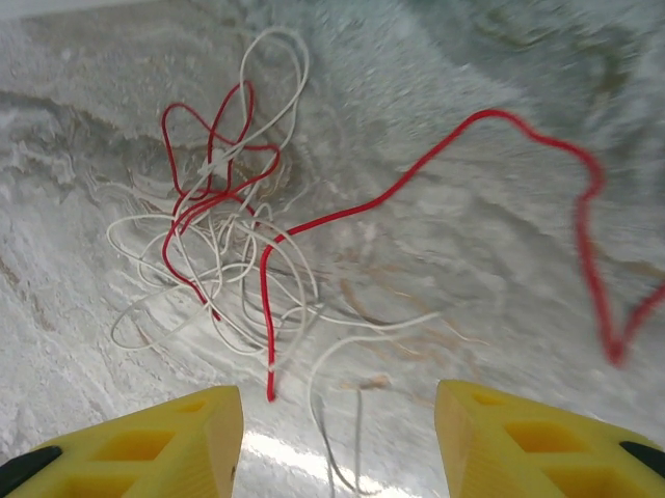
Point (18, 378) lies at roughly 28.0 cm from the camera.
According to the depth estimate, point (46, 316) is 27.7 cm from the camera.
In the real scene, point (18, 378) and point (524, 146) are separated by 34.7 cm, point to point.
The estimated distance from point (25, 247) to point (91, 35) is 16.4 cm.
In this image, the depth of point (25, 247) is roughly 29.5 cm.
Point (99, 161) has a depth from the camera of 27.7 cm.
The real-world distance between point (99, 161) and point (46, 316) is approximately 11.4 cm.
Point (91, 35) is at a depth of 29.7 cm.
